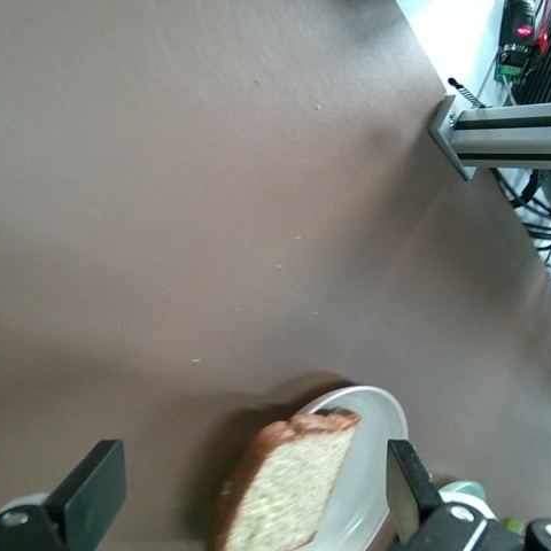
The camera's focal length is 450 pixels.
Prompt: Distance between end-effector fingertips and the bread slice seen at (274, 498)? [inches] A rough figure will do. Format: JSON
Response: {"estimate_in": 6}

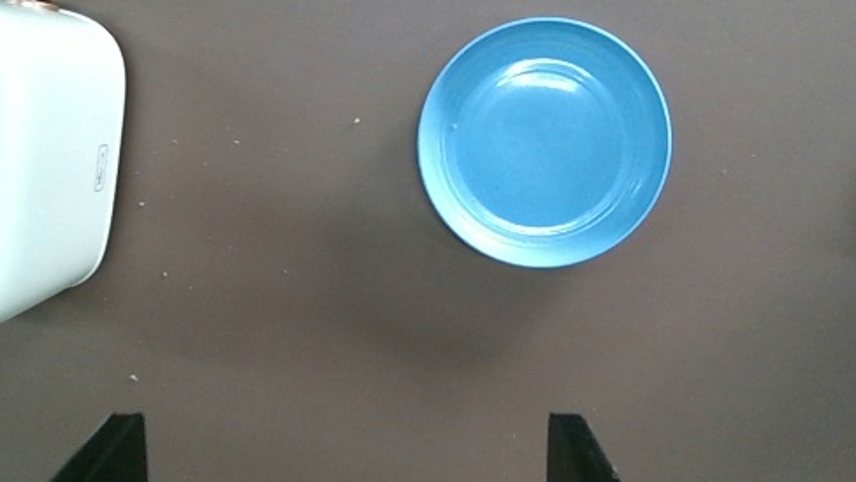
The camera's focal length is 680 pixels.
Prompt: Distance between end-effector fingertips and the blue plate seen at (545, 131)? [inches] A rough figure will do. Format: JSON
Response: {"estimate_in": 17}

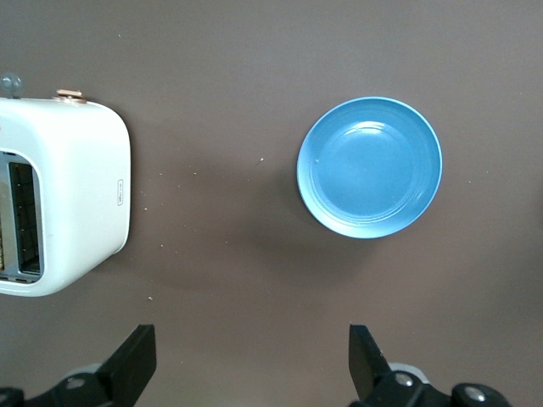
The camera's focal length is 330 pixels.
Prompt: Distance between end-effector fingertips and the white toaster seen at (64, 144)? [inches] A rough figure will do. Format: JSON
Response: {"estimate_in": 12}

